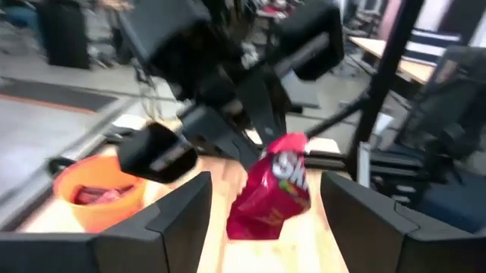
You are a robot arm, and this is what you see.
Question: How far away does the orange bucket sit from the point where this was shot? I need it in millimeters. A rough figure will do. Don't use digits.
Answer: Five hundred thirteen millimetres

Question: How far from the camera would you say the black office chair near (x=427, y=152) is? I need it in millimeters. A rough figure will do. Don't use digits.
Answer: Seven hundred nineteen millimetres

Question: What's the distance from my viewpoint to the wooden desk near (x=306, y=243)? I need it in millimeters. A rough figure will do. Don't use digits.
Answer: Four hundred ninety-nine millimetres

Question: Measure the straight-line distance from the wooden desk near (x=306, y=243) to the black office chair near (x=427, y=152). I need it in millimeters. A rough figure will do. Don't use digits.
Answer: Five hundred two millimetres

